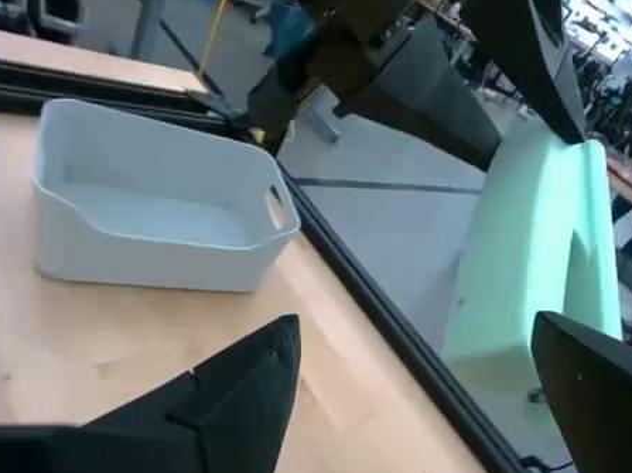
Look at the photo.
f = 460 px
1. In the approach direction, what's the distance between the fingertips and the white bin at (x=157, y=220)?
32.2 centimeters or so.
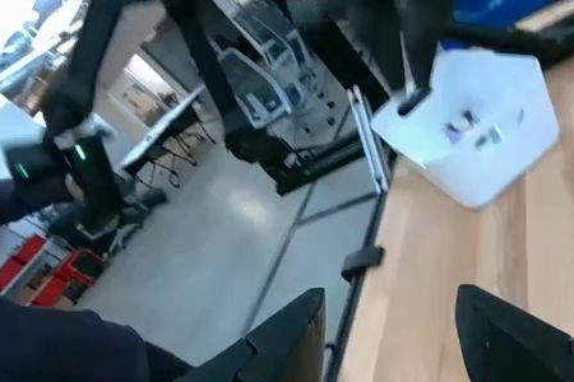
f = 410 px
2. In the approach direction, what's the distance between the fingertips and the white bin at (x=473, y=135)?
28.2 centimeters or so.
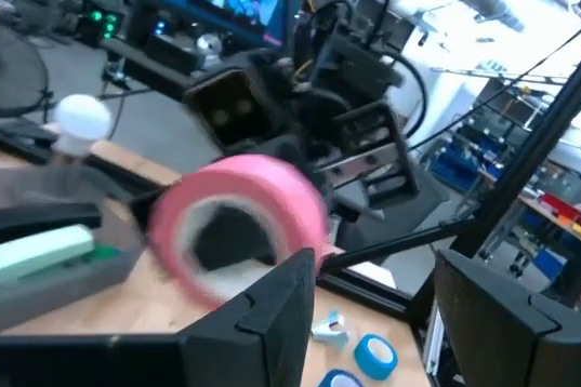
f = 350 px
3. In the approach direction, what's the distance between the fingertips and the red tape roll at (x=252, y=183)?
1.6 centimeters or so.
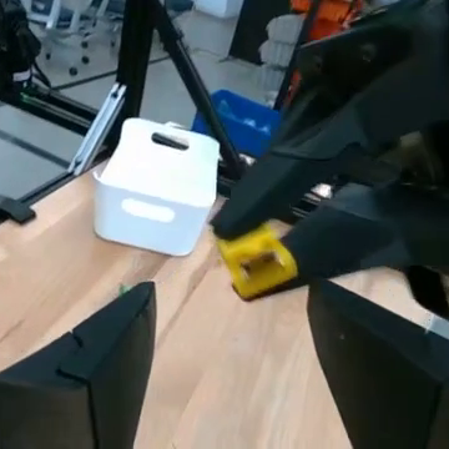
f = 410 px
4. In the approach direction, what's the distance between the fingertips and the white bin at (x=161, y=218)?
32.9 centimeters or so.
